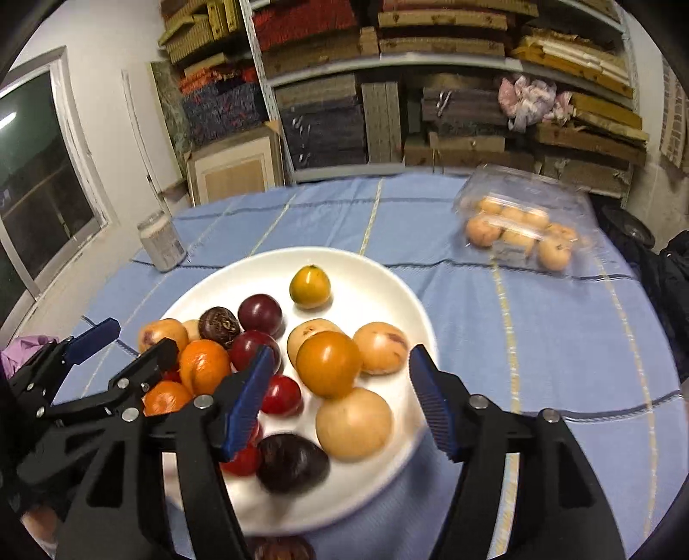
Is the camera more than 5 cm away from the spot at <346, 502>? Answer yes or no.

yes

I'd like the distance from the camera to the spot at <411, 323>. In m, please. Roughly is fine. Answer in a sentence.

Relative to the camera, the spot at <411, 323> sits at a depth of 0.19 m.

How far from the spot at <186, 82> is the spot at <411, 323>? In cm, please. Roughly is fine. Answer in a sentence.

Between the spot at <411, 323> and the spot at <186, 82>, the distance is 175 cm.

